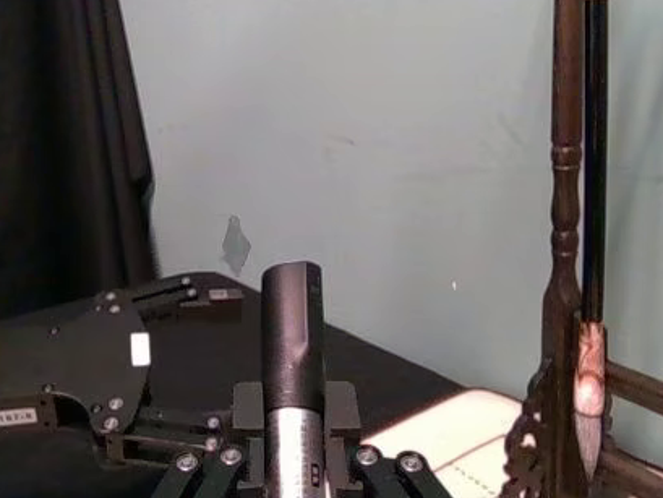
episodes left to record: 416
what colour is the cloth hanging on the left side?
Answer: the hanging cloth is black.
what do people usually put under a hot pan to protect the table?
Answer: a trivet or heat mat
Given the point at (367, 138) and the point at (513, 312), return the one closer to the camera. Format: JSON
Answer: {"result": "point at (513, 312)"}
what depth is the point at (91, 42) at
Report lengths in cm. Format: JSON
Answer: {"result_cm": 83.9}
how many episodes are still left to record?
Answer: there are 416 episodes left to record.
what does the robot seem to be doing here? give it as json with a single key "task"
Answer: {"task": "holding a black and silver cylindrical object in the gripper"}
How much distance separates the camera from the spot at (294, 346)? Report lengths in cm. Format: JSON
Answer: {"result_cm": 15.9}
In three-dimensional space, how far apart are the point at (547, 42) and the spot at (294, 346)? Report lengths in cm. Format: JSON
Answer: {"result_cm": 32.3}
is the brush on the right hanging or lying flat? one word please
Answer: hanging
